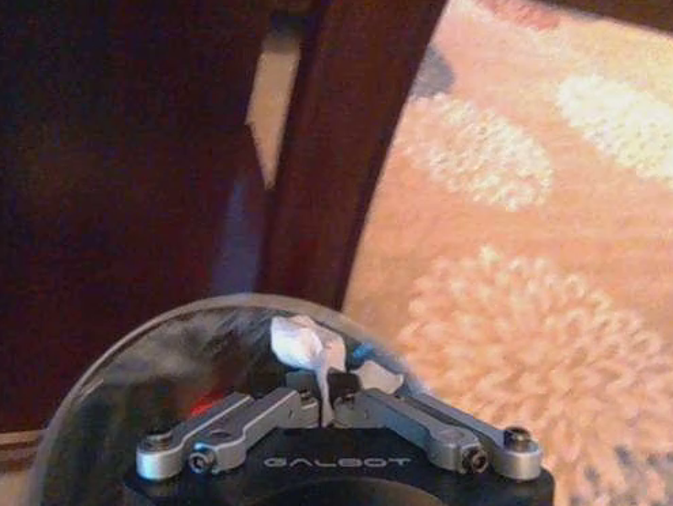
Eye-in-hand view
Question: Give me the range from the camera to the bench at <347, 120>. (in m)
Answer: 0.340 m

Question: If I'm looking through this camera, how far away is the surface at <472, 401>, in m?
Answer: 0.659 m

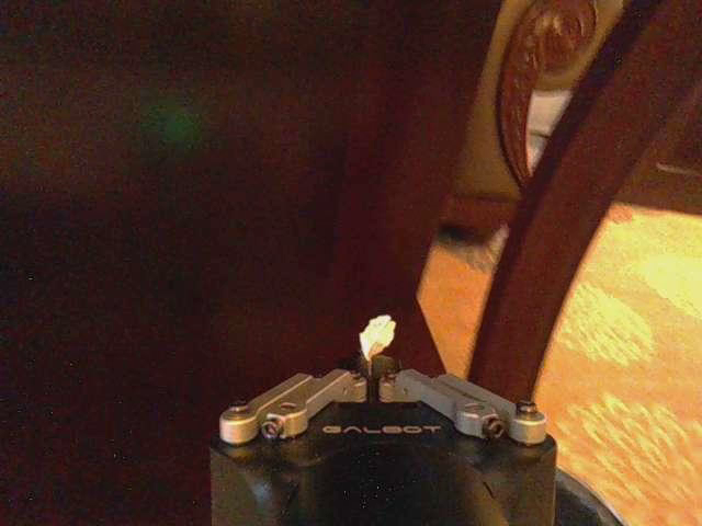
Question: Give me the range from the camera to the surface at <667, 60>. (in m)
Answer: 0.296 m

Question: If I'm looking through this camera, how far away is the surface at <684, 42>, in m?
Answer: 0.289 m

